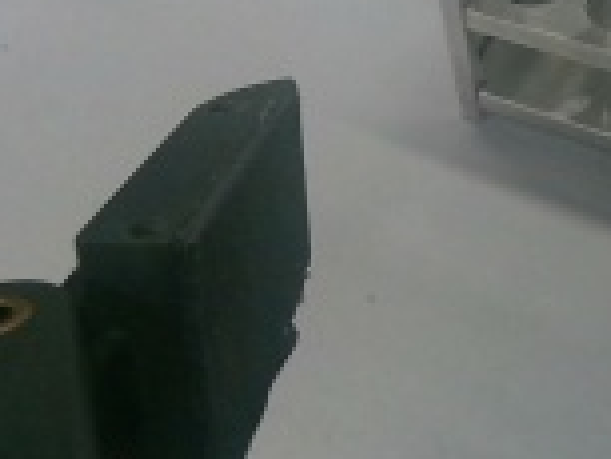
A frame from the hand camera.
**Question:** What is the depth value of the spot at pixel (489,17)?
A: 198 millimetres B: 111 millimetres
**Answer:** A

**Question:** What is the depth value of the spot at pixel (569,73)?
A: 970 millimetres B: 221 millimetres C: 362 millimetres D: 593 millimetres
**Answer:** B

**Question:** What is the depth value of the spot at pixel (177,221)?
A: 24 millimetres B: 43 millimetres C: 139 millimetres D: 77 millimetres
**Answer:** D

